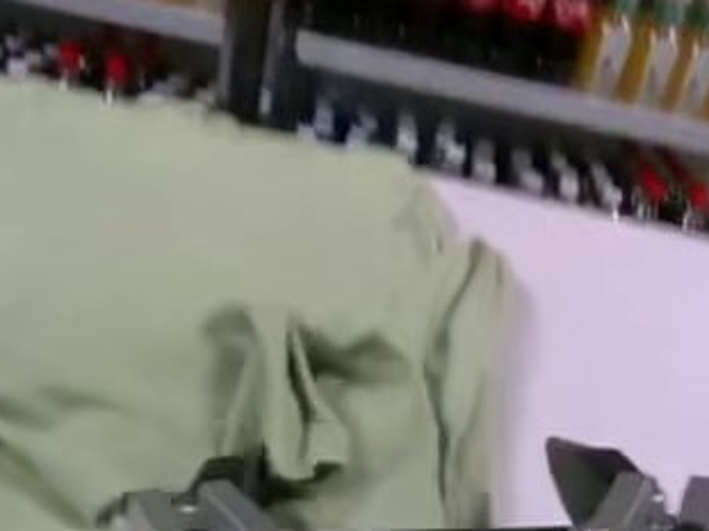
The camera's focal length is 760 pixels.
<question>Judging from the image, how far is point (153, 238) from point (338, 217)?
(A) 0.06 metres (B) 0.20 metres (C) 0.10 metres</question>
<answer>C</answer>
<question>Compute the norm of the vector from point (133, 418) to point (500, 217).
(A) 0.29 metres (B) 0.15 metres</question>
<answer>A</answer>
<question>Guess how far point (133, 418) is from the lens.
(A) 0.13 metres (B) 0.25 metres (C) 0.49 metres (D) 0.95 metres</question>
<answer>B</answer>
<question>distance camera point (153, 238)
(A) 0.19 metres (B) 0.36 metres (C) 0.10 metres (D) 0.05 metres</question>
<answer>B</answer>
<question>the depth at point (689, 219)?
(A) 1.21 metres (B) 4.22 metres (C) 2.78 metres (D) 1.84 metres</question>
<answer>A</answer>
